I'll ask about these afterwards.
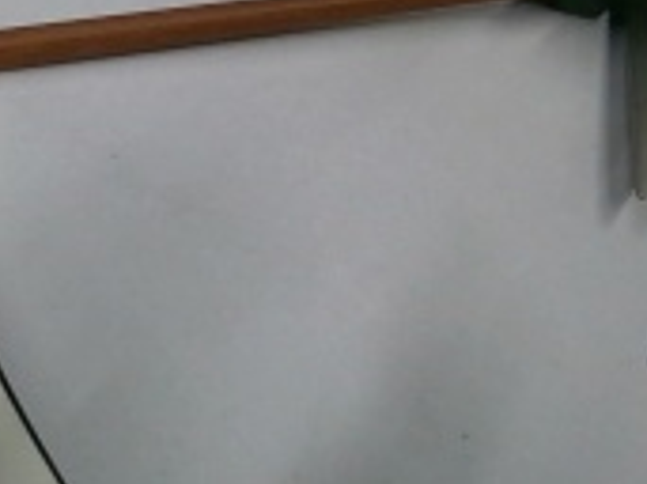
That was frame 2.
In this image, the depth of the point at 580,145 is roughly 0.19 m.
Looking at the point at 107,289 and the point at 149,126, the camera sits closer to the point at 107,289.
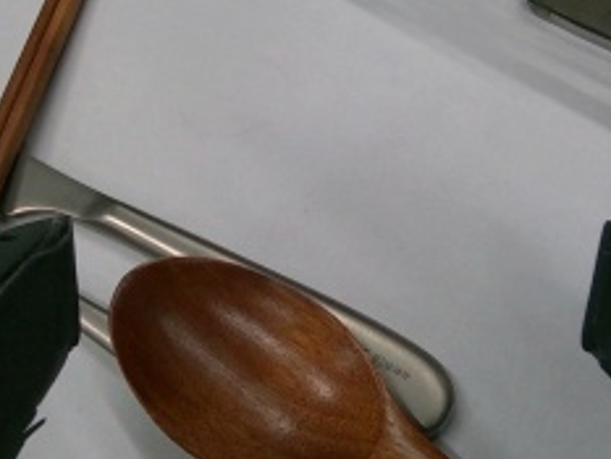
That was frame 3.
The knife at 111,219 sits 0.17 m from the camera.
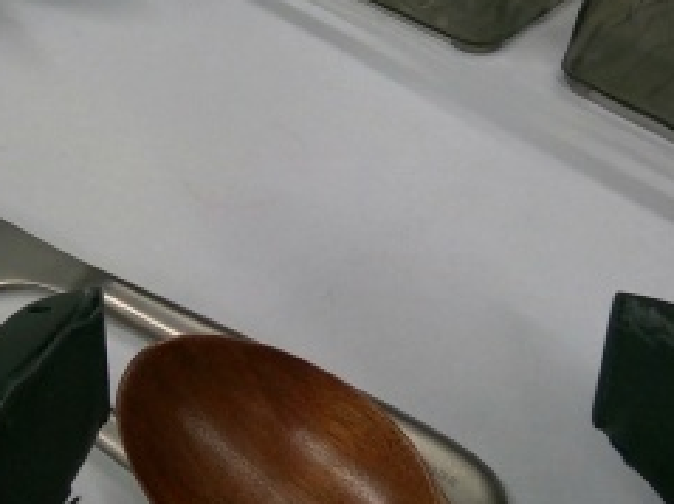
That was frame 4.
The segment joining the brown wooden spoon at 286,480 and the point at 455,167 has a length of 0.11 m.
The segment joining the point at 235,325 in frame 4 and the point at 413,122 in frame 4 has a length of 0.09 m.
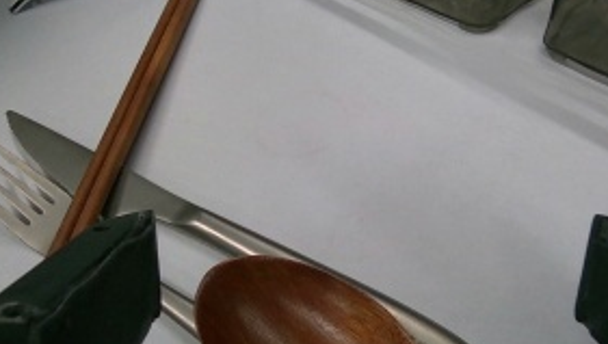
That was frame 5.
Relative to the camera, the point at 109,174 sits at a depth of 0.18 m.
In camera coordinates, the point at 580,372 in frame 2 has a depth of 0.16 m.
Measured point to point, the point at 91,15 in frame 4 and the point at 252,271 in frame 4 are 0.16 m apart.
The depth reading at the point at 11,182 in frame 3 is 0.18 m.
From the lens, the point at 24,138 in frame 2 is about 0.16 m away.
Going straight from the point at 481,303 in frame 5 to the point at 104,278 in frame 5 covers 0.11 m.
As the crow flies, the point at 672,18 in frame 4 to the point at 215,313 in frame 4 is 0.15 m.
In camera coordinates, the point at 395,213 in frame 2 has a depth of 0.17 m.
